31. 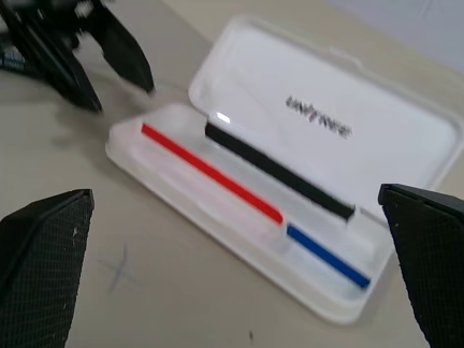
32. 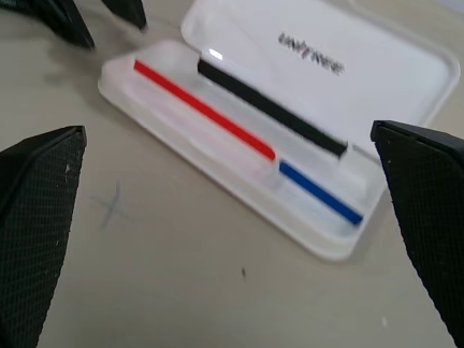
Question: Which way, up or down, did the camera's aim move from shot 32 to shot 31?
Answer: up

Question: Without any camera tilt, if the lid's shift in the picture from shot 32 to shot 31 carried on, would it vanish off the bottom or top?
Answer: bottom

